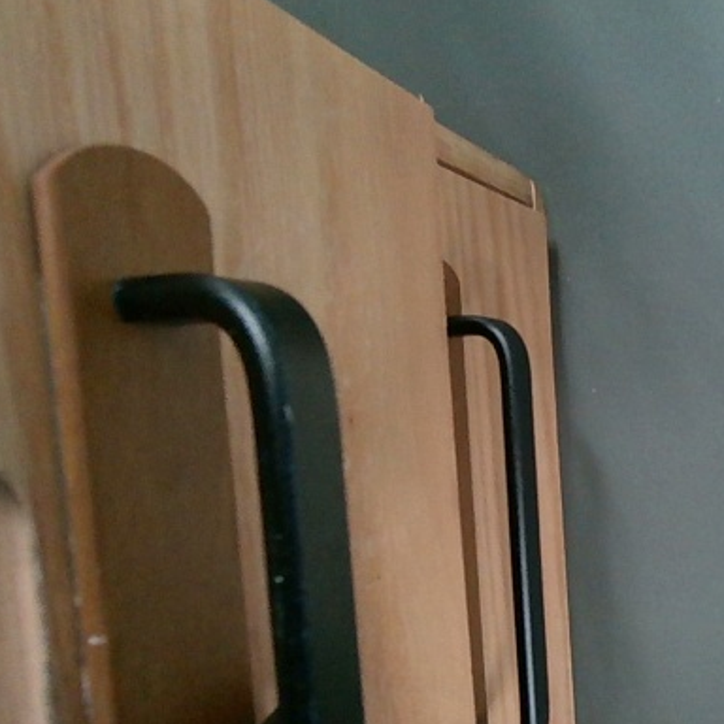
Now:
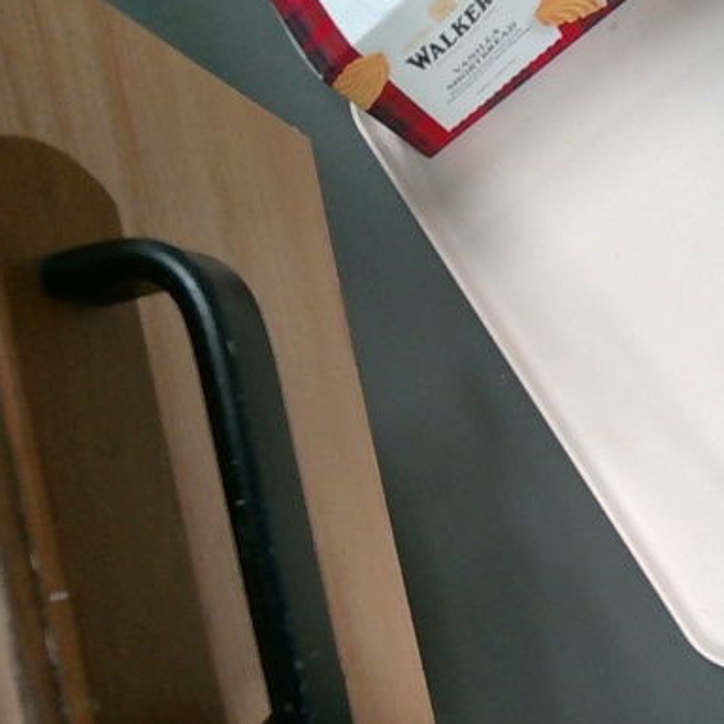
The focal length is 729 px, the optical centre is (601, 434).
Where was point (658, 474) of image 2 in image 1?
out of view
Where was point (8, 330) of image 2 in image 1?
moved
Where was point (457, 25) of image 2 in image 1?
out of view
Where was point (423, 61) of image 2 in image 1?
out of view
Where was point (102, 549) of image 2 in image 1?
moved
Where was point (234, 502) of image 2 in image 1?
on the gripper
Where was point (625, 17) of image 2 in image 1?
out of view
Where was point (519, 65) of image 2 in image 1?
out of view
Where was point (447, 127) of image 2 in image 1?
out of view
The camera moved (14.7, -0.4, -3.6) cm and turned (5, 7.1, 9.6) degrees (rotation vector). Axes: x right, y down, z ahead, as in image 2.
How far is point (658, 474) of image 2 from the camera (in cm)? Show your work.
Match in image 1: out of view, so can't triangulate
Depth by eye ≈ 37.3 cm
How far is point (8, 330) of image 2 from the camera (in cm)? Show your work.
Match in image 1: it moved, so can't triangulate
Depth by eye ≈ 11.2 cm
